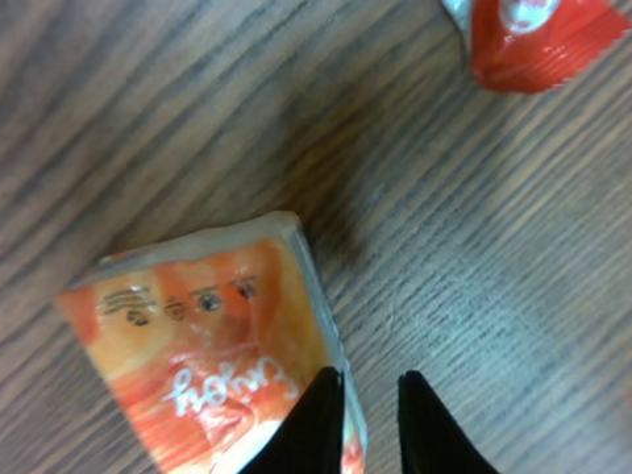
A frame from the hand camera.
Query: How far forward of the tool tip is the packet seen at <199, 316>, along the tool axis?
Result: 2.0 cm.
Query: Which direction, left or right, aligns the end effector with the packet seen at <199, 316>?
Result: From what I can see, left.
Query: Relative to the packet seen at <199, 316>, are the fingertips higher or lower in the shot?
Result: The fingertips are lower in the shot.
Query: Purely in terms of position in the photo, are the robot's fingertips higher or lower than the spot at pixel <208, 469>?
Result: In the photo, the robot's fingertips appear higher than the spot at pixel <208, 469>.
